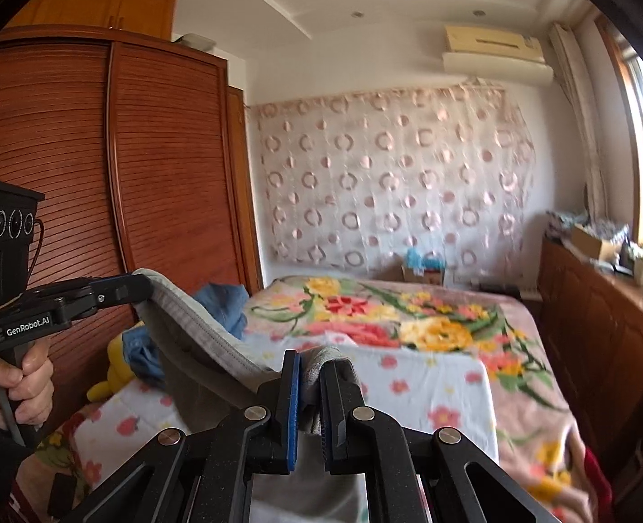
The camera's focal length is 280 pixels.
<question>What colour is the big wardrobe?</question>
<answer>The wardrobe is reddish brown.</answer>
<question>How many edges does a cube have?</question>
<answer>A cube has twelve edges.</answer>
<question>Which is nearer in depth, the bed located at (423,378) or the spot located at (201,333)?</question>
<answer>the spot located at (201,333)</answer>
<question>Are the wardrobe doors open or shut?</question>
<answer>The wardrobe doors are shut.</answer>
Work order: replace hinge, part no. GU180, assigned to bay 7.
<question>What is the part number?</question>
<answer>GU180</answer>
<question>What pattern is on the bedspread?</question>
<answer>Floral</answer>
